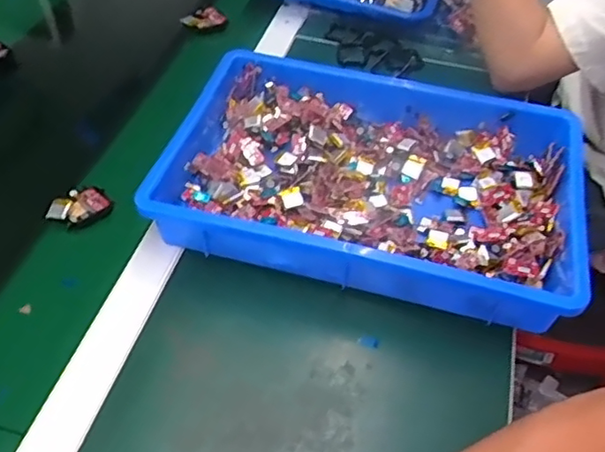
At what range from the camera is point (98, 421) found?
44.0cm

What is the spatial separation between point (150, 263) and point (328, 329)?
0.171m

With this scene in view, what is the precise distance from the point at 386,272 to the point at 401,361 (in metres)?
0.074

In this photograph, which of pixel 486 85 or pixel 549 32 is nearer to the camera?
pixel 549 32

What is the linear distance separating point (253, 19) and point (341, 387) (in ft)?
1.975

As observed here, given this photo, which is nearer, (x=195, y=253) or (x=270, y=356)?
(x=270, y=356)

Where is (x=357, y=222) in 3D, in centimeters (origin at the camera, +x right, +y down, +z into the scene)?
(4.9, -0.4, 54.8)

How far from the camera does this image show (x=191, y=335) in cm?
50.4

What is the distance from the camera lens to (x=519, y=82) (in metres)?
0.722

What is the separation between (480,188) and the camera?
0.595 metres

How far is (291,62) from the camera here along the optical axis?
0.643m

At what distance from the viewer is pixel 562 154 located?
22.80 inches

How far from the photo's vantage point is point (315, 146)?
2.052 ft

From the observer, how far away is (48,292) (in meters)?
0.532

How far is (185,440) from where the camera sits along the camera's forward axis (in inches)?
17.33

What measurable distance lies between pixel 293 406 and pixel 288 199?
18.8 cm

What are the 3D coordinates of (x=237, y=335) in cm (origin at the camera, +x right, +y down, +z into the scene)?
(-5.4, 9.1, 50.7)

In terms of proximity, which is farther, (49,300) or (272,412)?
(49,300)

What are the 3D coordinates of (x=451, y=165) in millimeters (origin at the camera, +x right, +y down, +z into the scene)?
(154, -62, 628)

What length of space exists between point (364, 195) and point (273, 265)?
0.372 ft

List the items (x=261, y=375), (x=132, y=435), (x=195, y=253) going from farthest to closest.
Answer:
(x=195, y=253), (x=261, y=375), (x=132, y=435)

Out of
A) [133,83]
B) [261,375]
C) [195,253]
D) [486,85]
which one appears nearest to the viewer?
[261,375]

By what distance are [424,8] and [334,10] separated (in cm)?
11.9
